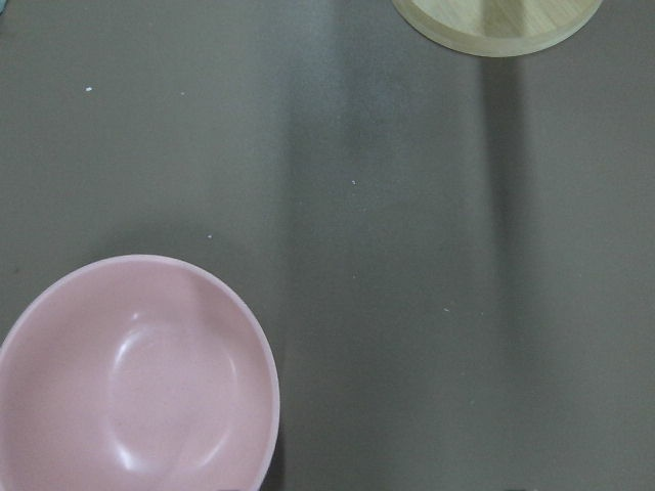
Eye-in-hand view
Operator: Let me know the depth of the spot at pixel x=411, y=114.
Robot: 29.2 cm
Operator: what depth is the spot at pixel x=611, y=359 at
Robot: 25.8 cm
Operator: Guess how far the spot at pixel x=33, y=258 is from the lens.
Robot: 28.7 cm
